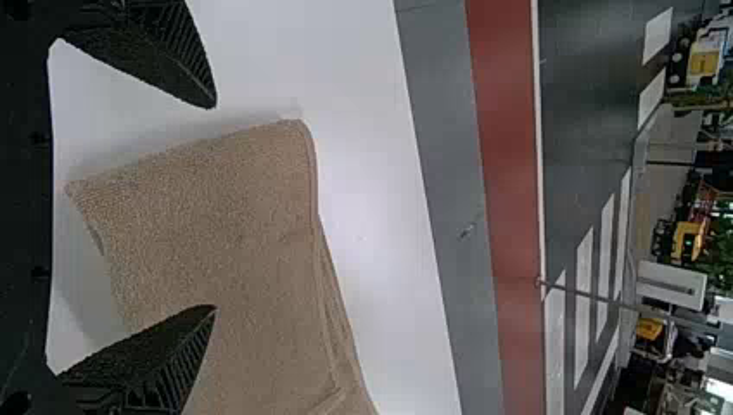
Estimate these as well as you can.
If you measured straight from the surface at x=82, y=175 to the surface at x=478, y=30 with a ruler, what would you get?

~2.18m.

Range to the surface at x=548, y=38?

~2.77m.

Can you estimate how far the surface at x=526, y=166 is from the surface at x=702, y=75?

~6.38m.

What distance is the surface at x=491, y=369 from the camera at?

~2.86m.

How far away from the viewer does the surface at x=624, y=334 sit?

~7.11m.

